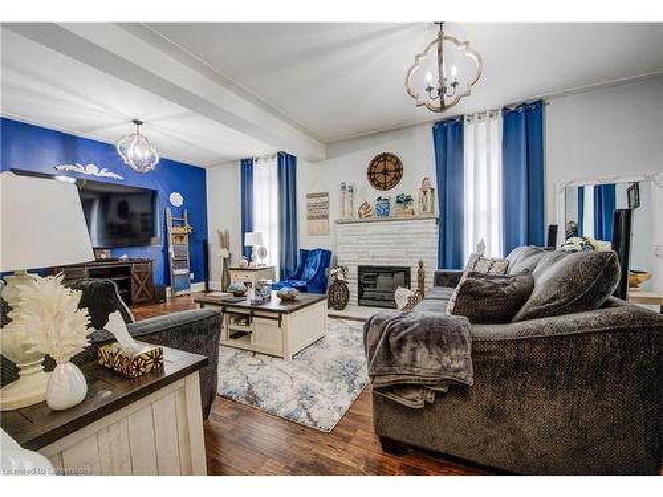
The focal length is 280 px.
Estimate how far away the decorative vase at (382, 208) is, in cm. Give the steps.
Endpoints: (382, 196), (382, 217)
Actual size ≈ 31.2 cm
Size in pixels = 217 − 196 = 21 px
Distance = focal length × actual size ÷ size in pixels = 280 × 31.2 ÷ 21 = 416.0 cm
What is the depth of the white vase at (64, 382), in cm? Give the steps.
Endpoints: (66, 361), (66, 409)
Actual size ≈ 12.4 cm
Size in pixels = 409 − 361 = 48 px
Distance = focal length × actual size ÷ size in pixels = 280 × 12.4 ÷ 48 = 72.3 cm
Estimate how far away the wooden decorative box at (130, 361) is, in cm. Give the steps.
Endpoints: (97, 359), (163, 363)
Actual size ≈ 21.2 cm
Size in pixels = √((163 − 97)² + (363 − 359)²) = 66 px
Distance = focal length × actual size ÷ size in pixels = 280 × 21.2 ÷ 66 = 89.9 cm
